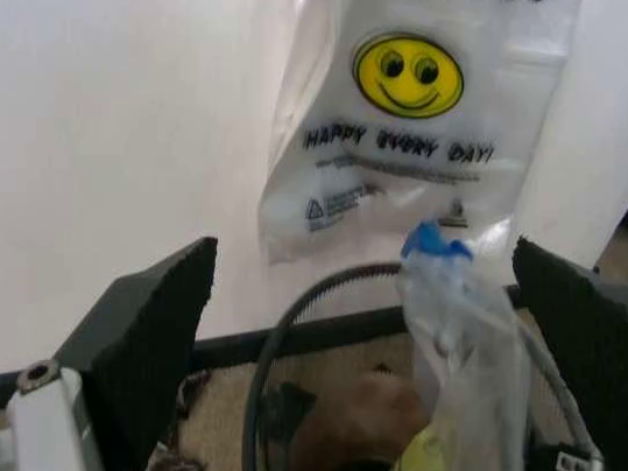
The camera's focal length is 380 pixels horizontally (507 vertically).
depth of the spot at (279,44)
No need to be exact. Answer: Around 37 cm.
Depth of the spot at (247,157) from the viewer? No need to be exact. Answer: Around 42 cm.
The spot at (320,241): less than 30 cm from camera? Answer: No.
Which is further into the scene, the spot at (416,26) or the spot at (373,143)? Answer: The spot at (373,143).
